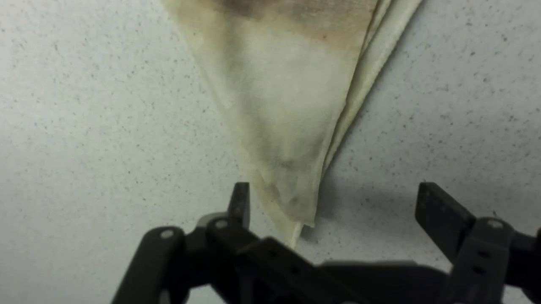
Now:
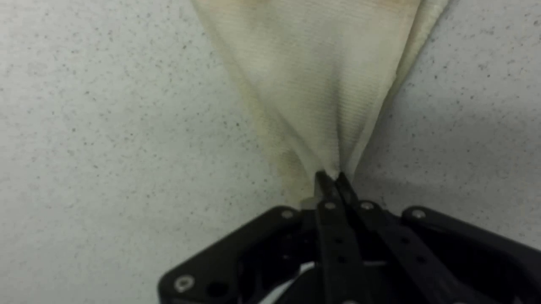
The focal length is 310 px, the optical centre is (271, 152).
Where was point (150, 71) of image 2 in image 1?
[179, 127]
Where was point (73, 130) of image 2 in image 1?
[128, 171]
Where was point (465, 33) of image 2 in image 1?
[422, 88]
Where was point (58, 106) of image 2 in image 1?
[118, 154]
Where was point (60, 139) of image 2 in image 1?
[119, 178]
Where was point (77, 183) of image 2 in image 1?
[131, 210]
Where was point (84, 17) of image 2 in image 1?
[134, 93]
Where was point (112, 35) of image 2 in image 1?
[153, 104]
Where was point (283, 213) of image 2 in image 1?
on the gripper
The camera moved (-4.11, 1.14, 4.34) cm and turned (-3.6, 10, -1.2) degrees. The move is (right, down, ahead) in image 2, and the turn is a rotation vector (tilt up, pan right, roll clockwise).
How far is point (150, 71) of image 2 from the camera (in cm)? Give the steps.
Match in image 1: (179, 127)
Lens distortion: small
Corrected for the turn = (179, 127) rotated by (3.6, -10, 1.2) degrees = (116, 102)
Shift in x = 116 − 150 = -34 px
Pixels from centre = 116 − 271 = -155 px
Depth = (focal length × move right − pixels from centre × move ahead) ÷ shift = (310 × (-4.11) − (-155) × 4.34) ÷ (-34) = (-1274.1 − (-672.7)) ÷ (-34) = -601.4 ÷ (-34) = 17.7 cm
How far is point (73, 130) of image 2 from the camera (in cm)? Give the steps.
Match in image 1: (128, 171)
Lens distortion: small
Corrected for the turn = (128, 171) rotated by (3.6, -10, 1.2) degrees = (56, 149)
Shift in y = 149 − 130 = 19 px
Pixels from centre = 149 − 152 = -3 px
Depth = (focal length × move down − pixels from centre × move ahead) ÷ shift = (310 × 1.14 − (-3) × 4.34) ÷ 19 = (353.4 − (-13.02)) ÷ 19 = 366.42 ÷ 19 = 19.3 cm
